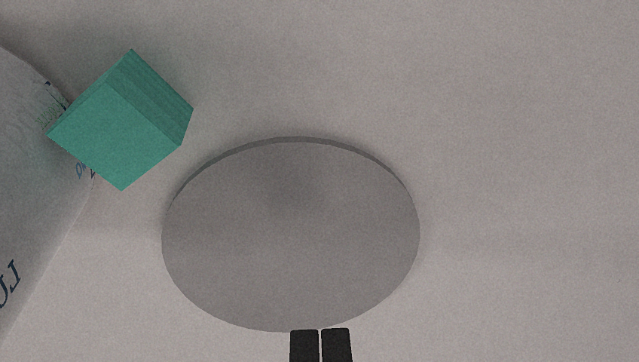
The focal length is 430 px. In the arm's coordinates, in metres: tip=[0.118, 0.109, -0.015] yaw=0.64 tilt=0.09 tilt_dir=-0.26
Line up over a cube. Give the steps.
Cube: at (123, 122)
Going straight down, the gripper lands at: (310, 248)
Error right in the image: about -0.045 m
Error up in the image: about 0.068 m
Image right, in the arm's axes = (cos(yaw), sin(yaw)) = (cos(0.64), sin(0.64)) = (0.802, 0.597)
Image up, in the arm's axes = (-sin(yaw), cos(yaw)) = (-0.597, 0.802)
Move = error right * image right + error up * image up = -0.045 * (0.802, 0.597) + 0.068 * (-0.597, 0.802) = (-0.077, 0.028) m
Target = tip + move = (0.118, 0.109) + (-0.077, 0.028) = (0.041, 0.137) m
Length of the move = sqrt((-0.077)^2 + 0.028^2) = 0.082 m
Already lined up (within 0.02 m)? 0.082 >= 0.02, so no
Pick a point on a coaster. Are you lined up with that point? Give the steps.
Coaster: at (290, 234)
Going straight down, the gripper lands at: (310, 248)
Error right in the image: about -0.007 m
Error up in the image: about 0.008 m
Image right, in the arm's axes = (cos(yaw), sin(yaw)) = (cos(0.64), sin(0.64)) = (0.802, 0.597)
Image up, in the arm's axes = (-sin(yaw), cos(yaw)) = (-0.597, 0.802)
Move = error right * image right + error up * image up = -0.007 * (0.802, 0.597) + 0.008 * (-0.597, 0.802) = (-0.010, 0.002) m
Target = tip + move = (0.118, 0.109) + (-0.010, 0.002) = (0.108, 0.111) m
Length of the move = sqrt((-0.010)^2 + 0.002^2) = 0.010 m
Lined up (within 0.02 m)? 0.010 < 0.02, so yes
